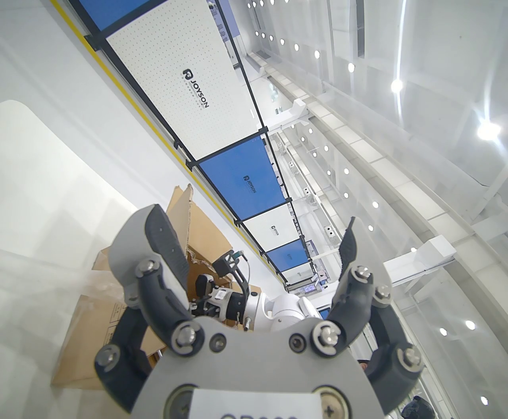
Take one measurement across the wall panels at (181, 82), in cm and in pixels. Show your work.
Actual size ≈ 93.9 cm
Edges: (150, 100), (229, 56)
Size in the image = √((229 − 150)² + (100 − 56)²) = 90 px
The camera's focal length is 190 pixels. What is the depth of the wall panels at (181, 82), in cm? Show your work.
Depth = focal length × actual size ÷ size in the image = 190 × 93.9 ÷ 90 = 198.2 cm
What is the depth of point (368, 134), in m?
6.19
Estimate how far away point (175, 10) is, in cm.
149.4
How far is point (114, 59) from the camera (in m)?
1.65
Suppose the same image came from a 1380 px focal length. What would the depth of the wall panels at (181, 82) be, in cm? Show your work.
Depth = focal length × actual size ÷ size in the image = 1380 × 93.9 ÷ 90 = 1439.8 cm
